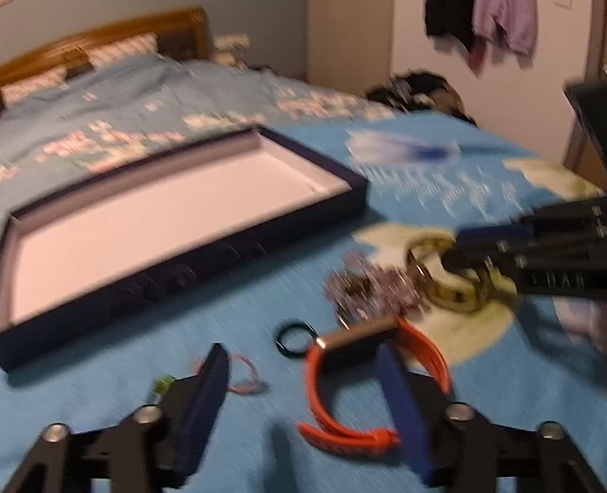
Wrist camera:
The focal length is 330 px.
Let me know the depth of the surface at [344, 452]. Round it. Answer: 0.12 metres
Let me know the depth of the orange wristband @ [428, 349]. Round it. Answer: 0.14 metres
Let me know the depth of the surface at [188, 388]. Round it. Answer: 0.09 metres
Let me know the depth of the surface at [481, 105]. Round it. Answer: 1.44 metres
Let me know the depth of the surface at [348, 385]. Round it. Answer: 0.15 metres
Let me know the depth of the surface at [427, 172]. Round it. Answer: 0.33 metres
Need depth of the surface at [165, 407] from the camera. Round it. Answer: 0.08 metres
